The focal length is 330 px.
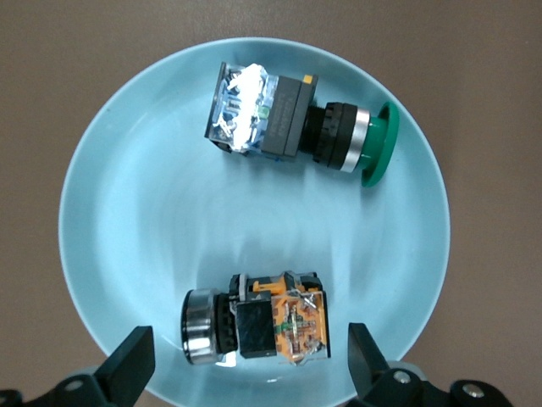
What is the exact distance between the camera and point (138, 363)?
0.441ft

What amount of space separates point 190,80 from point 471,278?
0.178 metres

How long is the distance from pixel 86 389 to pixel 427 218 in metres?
0.155

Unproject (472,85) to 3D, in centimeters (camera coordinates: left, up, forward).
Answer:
(-10.1, 6.2, 16.4)

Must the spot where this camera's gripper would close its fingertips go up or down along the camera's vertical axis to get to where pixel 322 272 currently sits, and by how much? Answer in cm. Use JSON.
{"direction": "up", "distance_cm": 2.8}

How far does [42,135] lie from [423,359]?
23.9 cm

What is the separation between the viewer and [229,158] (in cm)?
16.7

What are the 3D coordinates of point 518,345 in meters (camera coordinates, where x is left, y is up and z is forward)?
(-0.135, -0.076, 0.180)

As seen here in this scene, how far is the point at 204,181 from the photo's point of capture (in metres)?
0.169

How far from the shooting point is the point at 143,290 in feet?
0.576

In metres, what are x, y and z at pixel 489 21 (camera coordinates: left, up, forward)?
(-0.106, 0.092, 0.161)

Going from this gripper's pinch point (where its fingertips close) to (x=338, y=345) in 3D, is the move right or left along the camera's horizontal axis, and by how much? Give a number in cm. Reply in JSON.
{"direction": "right", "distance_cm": 4.5}

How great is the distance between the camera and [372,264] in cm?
17.2

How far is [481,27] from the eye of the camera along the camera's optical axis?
16.1cm

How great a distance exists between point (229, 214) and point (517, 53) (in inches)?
6.51

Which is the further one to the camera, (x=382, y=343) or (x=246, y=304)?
(x=382, y=343)

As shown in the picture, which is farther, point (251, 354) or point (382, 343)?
point (382, 343)

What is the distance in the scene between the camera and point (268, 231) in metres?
0.172

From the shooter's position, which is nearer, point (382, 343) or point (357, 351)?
point (357, 351)

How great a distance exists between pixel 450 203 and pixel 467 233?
0.019 m

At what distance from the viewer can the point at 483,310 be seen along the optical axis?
7.00 inches

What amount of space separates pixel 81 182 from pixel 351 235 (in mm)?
136

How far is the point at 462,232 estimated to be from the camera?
173 mm

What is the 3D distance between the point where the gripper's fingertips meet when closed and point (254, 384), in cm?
3.7

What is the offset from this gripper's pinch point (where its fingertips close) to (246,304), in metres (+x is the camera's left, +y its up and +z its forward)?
(0.002, 0.019, -0.020)
